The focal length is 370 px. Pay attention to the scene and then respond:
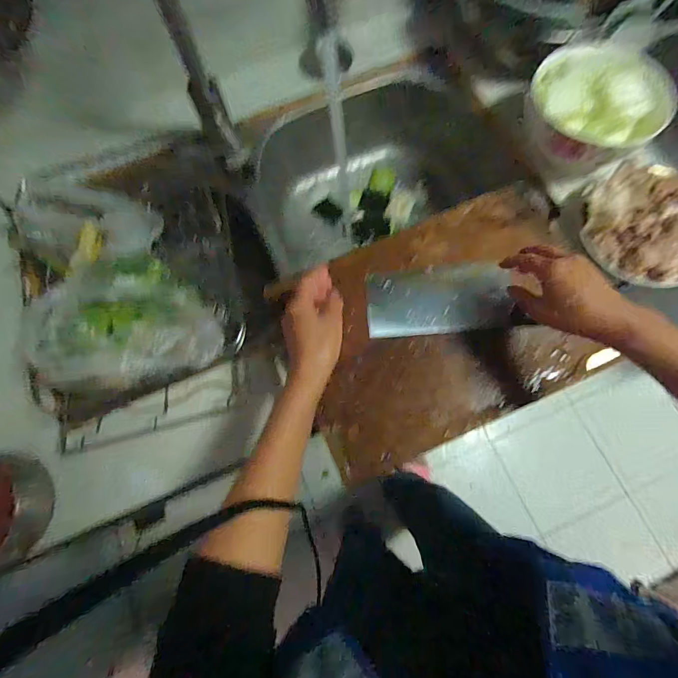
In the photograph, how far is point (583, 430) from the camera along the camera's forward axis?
4.059 feet

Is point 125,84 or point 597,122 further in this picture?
point 125,84

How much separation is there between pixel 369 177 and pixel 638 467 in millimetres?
1207

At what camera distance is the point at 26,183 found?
1.603 ft

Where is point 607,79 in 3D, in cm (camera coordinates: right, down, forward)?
(35.5, -34.3, 49.3)

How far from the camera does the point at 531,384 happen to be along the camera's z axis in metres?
0.464

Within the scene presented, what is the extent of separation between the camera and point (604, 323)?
331 millimetres

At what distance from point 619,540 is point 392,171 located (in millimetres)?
1262

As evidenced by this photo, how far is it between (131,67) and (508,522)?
1409 millimetres

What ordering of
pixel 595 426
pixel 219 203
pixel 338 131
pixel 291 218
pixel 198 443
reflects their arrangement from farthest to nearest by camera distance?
pixel 595 426
pixel 291 218
pixel 219 203
pixel 198 443
pixel 338 131

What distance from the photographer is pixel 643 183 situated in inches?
19.82

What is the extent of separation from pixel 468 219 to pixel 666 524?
1226 mm

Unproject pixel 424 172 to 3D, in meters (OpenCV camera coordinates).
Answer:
(0.165, -0.323, 0.724)

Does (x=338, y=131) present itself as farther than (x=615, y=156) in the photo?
No

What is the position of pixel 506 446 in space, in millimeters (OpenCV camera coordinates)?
(542, 348, 1209)

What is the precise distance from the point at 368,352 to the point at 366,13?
0.552m

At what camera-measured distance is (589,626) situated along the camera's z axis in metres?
0.209

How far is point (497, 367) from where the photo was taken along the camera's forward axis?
1.543 ft

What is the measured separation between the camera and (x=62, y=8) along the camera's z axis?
19.07 inches

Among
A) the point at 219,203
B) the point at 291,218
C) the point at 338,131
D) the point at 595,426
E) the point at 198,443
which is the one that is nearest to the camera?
the point at 338,131

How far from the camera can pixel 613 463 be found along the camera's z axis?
1.193m

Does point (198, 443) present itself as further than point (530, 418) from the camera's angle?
No

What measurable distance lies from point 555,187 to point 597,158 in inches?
2.37
